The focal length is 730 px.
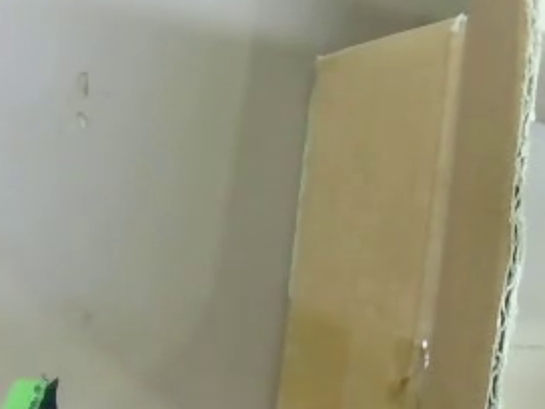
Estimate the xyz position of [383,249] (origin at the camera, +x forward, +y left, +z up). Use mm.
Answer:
(257, -40, -16)

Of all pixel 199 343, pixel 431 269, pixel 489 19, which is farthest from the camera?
pixel 199 343

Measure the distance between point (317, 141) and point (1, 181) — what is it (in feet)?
0.44

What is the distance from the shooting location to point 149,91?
289 mm

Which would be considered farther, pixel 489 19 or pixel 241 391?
pixel 241 391

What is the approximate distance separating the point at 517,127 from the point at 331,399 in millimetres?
178

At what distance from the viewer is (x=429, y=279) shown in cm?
22.8

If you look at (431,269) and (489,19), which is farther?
(431,269)

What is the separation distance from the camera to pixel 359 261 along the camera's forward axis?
27.0cm

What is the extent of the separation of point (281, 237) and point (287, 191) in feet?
0.07

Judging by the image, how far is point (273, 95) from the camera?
12.34 inches

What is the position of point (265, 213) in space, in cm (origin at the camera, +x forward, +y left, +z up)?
(31.4, 0.3, -0.4)

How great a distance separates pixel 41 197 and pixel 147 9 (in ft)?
0.29

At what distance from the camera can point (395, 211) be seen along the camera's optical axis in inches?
9.95

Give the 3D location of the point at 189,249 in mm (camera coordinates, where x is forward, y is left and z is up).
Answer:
(298, 34, -19)

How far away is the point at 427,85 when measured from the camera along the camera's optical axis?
9.56 inches

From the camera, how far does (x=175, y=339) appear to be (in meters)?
0.30

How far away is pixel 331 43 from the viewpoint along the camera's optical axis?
0.33 metres

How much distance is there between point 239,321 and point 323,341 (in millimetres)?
41

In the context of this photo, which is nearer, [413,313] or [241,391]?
[413,313]

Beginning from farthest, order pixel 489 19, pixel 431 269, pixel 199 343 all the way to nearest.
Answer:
pixel 199 343
pixel 431 269
pixel 489 19

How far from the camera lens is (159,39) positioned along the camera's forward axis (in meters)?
0.29

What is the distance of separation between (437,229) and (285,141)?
0.346 feet
